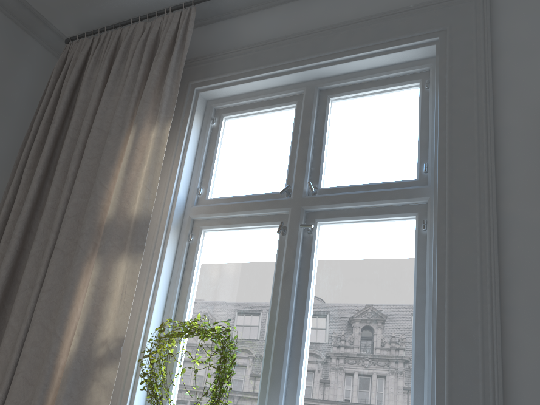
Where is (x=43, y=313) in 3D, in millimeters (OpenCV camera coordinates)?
(-828, 406, 1949)

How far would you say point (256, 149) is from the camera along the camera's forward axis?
2.34 metres

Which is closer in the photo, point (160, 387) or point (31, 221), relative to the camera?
point (160, 387)

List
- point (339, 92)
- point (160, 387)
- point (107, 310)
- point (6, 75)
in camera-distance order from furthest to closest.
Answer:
point (6, 75)
point (339, 92)
point (160, 387)
point (107, 310)

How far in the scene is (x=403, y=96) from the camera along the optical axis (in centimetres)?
211

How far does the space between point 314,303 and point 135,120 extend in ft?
3.35

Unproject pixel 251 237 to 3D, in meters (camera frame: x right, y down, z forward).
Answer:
(-0.08, 0.14, 2.15)

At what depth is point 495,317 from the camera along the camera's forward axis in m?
1.49

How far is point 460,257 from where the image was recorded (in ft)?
5.28

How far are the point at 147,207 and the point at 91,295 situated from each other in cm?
37

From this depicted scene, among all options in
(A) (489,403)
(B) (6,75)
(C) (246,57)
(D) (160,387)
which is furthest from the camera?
(B) (6,75)

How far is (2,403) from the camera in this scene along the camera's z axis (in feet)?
6.03

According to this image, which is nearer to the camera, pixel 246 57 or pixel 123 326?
pixel 123 326

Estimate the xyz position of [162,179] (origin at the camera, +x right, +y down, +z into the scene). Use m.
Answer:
(-0.46, -0.10, 2.31)

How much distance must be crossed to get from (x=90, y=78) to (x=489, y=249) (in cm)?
188

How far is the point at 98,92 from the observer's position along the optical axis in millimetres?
2407

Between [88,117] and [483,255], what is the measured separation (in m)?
1.70

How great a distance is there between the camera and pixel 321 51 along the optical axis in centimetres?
221

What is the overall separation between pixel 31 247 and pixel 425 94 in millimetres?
1651

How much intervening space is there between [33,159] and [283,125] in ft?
3.71

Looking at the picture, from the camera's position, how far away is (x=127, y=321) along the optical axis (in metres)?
1.83

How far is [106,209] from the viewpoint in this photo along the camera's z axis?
206 cm

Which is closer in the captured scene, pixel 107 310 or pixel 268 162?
pixel 107 310
